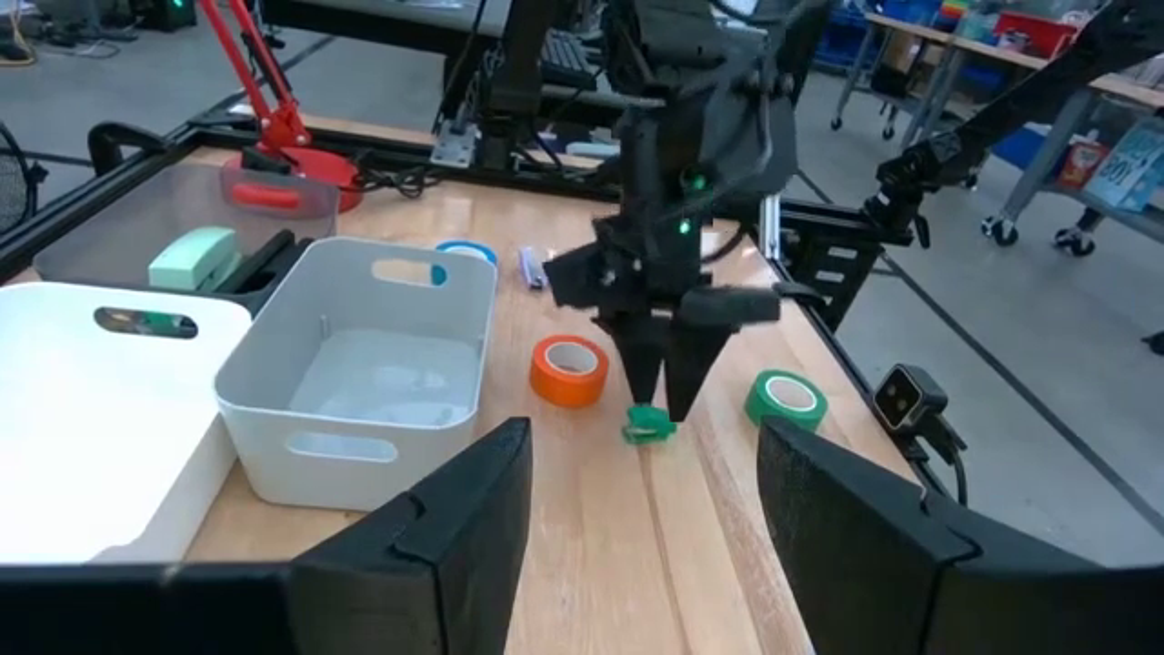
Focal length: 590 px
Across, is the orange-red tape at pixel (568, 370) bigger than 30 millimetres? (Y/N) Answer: Y.
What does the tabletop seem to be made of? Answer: Light-coloured wood
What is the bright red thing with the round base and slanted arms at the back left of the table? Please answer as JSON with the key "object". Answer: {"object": "desk lamp"}
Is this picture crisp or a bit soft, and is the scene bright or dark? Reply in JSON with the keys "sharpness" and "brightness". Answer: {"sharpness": "a bit soft", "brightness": "bright"}
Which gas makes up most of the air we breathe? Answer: Nitrogen
